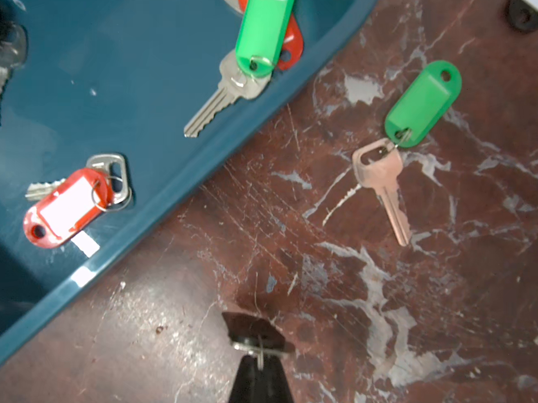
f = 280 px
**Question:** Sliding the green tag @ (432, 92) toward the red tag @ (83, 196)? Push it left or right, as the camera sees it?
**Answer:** left

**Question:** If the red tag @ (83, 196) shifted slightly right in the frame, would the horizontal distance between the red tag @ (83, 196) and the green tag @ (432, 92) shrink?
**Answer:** yes

